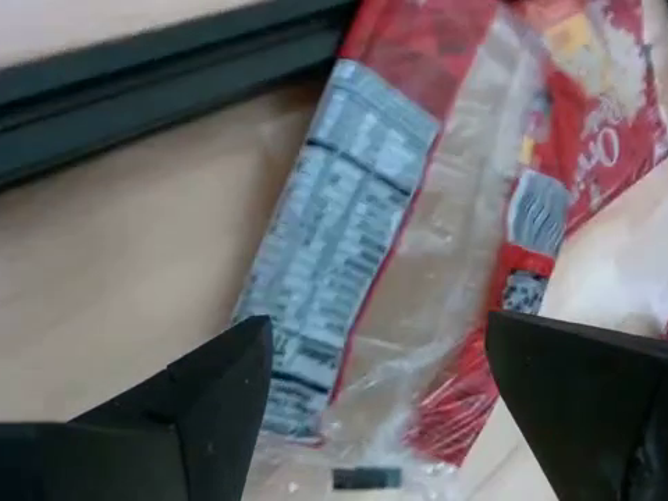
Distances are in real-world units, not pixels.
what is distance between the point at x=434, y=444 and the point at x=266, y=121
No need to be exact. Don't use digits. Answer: Fourteen centimetres
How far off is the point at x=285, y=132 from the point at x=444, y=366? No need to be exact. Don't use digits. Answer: Eleven centimetres
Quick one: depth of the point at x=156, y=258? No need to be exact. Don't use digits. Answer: Fourteen centimetres
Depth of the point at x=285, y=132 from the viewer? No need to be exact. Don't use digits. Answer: Sixteen centimetres
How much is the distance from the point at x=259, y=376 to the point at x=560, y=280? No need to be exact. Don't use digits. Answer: Twenty centimetres
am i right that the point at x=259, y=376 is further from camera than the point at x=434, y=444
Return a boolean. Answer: False
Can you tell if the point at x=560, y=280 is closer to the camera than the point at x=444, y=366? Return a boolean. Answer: False
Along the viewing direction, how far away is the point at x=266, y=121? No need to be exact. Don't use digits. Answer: Sixteen centimetres
